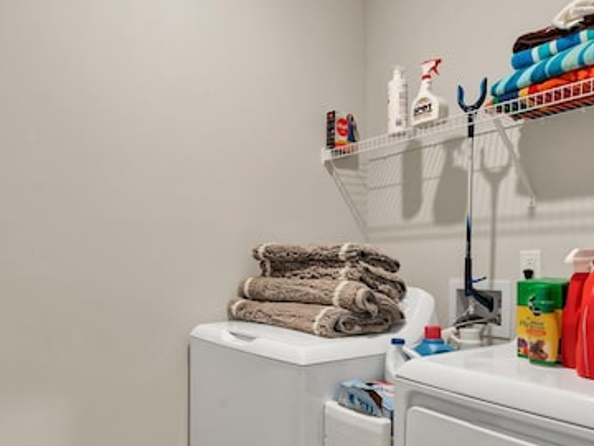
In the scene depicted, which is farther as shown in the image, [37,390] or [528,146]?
[528,146]

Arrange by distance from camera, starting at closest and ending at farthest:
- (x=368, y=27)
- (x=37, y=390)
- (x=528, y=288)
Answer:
1. (x=528, y=288)
2. (x=37, y=390)
3. (x=368, y=27)

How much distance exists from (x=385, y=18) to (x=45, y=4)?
4.59 ft

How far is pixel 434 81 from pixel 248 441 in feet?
4.88

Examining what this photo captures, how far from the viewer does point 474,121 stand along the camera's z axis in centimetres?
176

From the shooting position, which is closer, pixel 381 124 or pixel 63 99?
pixel 63 99

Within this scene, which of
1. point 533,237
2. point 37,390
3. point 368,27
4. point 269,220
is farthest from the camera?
point 368,27

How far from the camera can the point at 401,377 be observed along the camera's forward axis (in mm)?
1070

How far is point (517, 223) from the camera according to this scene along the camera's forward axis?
1.76 meters

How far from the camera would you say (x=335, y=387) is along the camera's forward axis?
1303 mm

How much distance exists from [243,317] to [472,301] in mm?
793

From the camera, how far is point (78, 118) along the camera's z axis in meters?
1.57

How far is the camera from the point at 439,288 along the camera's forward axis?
2000 mm

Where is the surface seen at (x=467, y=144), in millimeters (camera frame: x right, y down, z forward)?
(605, -274, 1939)

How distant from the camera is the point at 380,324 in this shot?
152 centimetres

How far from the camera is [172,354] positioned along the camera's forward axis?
172 centimetres

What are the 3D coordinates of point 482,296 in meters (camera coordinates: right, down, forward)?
(0.62, 0.26, 1.79)

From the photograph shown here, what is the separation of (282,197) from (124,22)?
86cm

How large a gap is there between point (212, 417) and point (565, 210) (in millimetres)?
1277

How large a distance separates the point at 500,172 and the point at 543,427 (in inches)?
45.0

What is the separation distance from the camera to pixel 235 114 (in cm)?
196

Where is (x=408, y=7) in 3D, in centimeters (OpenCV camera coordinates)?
(44, -87, 221)

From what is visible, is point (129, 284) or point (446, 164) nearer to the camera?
point (129, 284)
